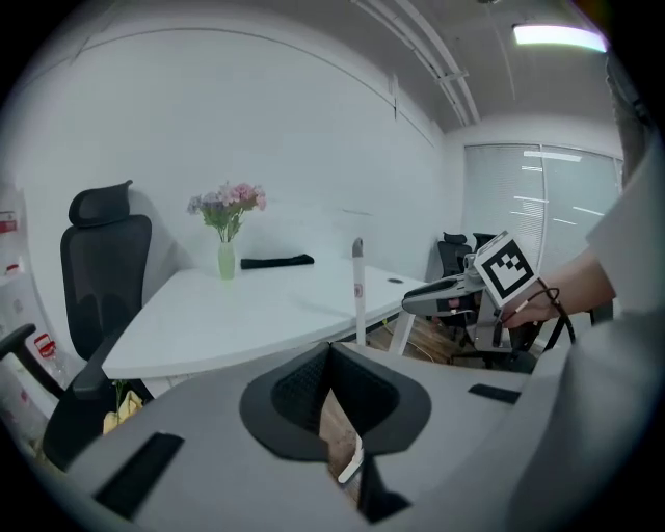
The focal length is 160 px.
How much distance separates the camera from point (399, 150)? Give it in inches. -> around 44.2in
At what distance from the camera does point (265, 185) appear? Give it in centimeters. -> around 67.4cm
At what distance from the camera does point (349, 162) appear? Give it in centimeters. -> around 89.3cm
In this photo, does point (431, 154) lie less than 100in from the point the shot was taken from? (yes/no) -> yes
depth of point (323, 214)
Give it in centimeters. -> around 88.7cm
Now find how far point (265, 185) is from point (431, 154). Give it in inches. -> around 78.0in
